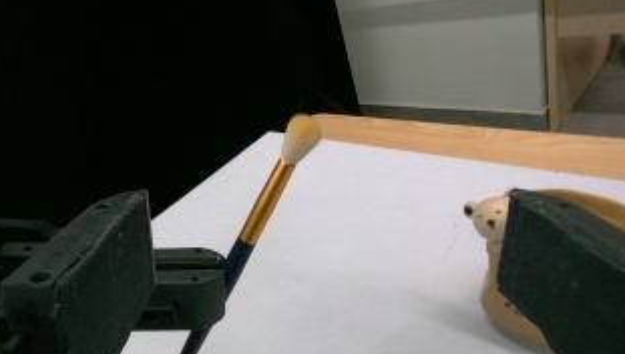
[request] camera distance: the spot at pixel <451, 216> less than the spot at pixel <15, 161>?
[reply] Yes
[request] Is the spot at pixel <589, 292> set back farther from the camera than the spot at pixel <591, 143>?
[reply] No
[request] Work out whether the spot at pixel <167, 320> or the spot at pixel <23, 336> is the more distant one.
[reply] The spot at pixel <167, 320> is further.
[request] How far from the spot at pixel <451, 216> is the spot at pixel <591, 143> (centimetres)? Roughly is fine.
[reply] Just about 18 cm.
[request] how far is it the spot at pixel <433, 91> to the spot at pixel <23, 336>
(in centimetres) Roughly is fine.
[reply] Around 174 cm, point to point.
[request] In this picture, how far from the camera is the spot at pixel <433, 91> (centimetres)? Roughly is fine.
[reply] That's 169 cm.
